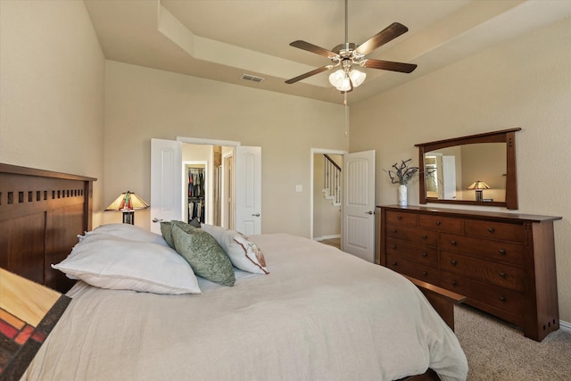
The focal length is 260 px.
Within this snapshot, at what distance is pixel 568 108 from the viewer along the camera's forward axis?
239cm

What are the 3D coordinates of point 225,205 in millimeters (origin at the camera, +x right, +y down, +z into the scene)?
(-1186, 299, 5125)

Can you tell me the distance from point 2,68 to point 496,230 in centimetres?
356

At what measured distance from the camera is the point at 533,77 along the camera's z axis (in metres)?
2.63

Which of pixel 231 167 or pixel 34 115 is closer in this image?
pixel 34 115

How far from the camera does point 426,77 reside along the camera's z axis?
365 cm

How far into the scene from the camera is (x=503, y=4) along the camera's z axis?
7.84ft

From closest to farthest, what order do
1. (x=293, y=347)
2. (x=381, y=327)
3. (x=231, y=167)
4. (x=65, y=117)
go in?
1. (x=293, y=347)
2. (x=381, y=327)
3. (x=65, y=117)
4. (x=231, y=167)

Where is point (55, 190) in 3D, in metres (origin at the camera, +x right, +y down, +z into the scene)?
(-1.23, 0.00, 1.40)

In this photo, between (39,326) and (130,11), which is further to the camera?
(130,11)

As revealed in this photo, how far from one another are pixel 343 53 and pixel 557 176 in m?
2.33

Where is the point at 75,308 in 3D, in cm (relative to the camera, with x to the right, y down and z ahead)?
(-84, 47, 104)

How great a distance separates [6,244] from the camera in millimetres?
943

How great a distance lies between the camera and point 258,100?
428 centimetres

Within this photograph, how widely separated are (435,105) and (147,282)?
3.92m

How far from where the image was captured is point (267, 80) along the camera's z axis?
392cm

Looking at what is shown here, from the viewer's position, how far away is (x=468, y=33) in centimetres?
270

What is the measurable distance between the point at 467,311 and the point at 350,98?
3638mm

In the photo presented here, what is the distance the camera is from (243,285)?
4.72ft

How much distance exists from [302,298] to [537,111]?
3.07 m

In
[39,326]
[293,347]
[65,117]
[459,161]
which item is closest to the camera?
[39,326]

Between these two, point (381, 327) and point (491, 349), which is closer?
point (381, 327)

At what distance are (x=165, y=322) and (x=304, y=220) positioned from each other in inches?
149
